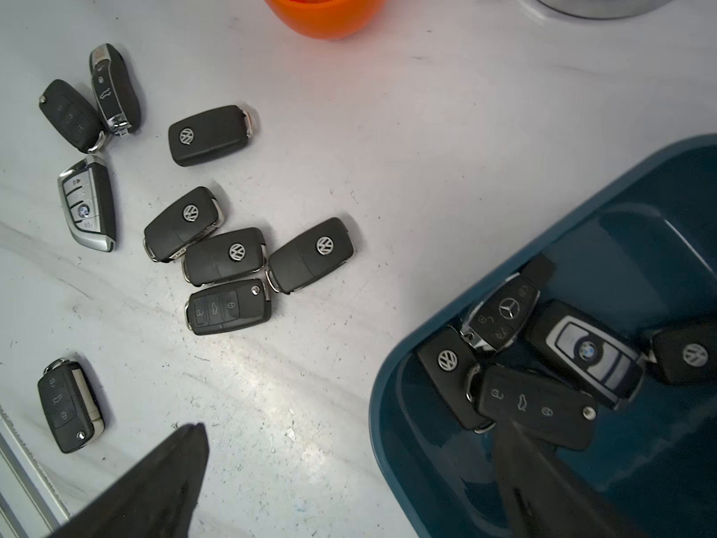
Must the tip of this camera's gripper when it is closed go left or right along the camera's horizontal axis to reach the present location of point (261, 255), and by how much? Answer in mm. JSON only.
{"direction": "left", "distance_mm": 71}

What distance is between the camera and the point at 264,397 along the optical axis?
0.764 feet

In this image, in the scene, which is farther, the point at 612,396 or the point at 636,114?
the point at 636,114

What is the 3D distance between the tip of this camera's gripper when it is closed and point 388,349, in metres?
0.134

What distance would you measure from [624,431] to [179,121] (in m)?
0.386

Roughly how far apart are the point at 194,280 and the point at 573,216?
24.9 cm

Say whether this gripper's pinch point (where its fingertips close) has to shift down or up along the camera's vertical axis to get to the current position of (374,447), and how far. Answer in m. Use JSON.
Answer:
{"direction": "down", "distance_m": 0.038}

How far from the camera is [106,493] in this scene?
0.065 m

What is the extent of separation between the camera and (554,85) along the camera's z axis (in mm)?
229

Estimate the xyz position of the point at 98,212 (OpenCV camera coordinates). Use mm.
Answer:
(-219, -44, 242)

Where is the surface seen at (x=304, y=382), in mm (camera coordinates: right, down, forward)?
(-43, 81, 231)

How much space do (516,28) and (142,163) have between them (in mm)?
322

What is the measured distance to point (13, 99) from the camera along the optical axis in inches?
10.74

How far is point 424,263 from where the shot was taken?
0.229 meters

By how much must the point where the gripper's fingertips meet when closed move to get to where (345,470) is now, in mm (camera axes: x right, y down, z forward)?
(-7, 89, 129)

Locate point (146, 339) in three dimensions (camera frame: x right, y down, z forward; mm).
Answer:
(-178, 55, 245)

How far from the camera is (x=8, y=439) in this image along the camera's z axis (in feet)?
0.822

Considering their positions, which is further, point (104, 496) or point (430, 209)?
point (430, 209)

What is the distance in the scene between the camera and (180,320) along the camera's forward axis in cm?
24.3

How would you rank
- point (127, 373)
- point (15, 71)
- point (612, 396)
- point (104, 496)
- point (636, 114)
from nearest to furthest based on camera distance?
point (104, 496) → point (612, 396) → point (636, 114) → point (127, 373) → point (15, 71)

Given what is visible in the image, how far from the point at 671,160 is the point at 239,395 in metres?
0.302

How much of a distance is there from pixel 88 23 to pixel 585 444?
0.503m

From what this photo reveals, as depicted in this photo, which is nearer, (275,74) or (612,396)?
(612,396)

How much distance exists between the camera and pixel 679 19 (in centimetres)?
22.5

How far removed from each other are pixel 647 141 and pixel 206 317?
34.0 cm

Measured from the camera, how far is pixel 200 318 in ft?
0.736

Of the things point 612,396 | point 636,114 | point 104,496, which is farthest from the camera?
point 636,114
